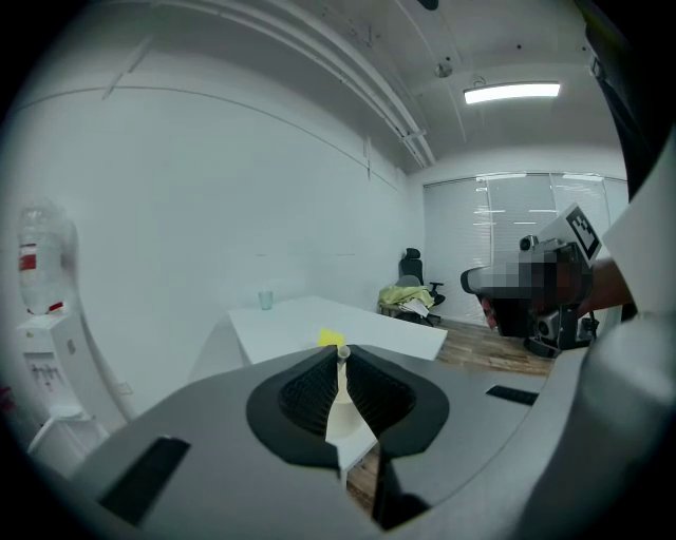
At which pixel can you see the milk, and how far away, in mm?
This photo doesn't show any milk.
Not the pixel distance, the real one: how far is pixel (371, 230) from the cup at (265, 301)? No need to be exact. Reply in plain English.
roughly 1433 millimeters
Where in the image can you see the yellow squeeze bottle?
No yellow squeeze bottle in view, so I can't say.
